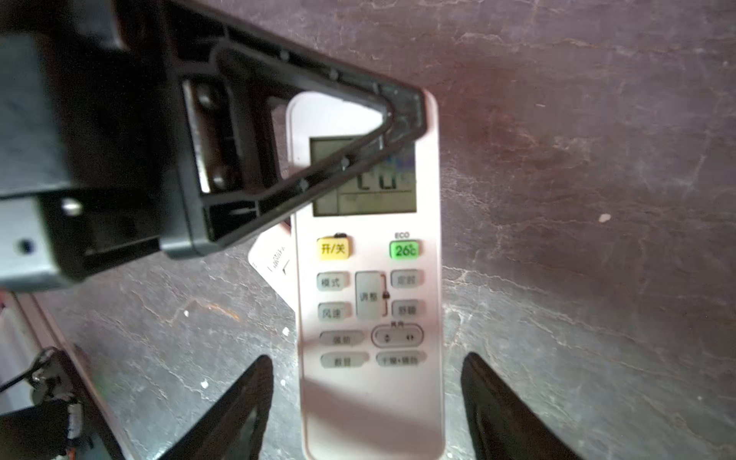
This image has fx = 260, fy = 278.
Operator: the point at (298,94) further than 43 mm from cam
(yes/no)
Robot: Yes.
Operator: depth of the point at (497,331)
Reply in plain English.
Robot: The point at (497,331) is at a depth of 199 mm.
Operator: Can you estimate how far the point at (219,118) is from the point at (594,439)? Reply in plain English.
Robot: A string stretched from the point at (594,439) to the point at (219,118) would measure 269 mm.
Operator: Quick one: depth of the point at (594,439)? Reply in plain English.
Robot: The distance between the camera and the point at (594,439) comes out to 169 mm.
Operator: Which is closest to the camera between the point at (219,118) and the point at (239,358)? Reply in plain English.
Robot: Between the point at (219,118) and the point at (239,358), the one closer to the camera is the point at (219,118).
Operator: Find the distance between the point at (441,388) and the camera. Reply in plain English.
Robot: The camera sees the point at (441,388) at a depth of 95 mm.
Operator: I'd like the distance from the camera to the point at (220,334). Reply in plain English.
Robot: The point at (220,334) is at a depth of 287 mm.
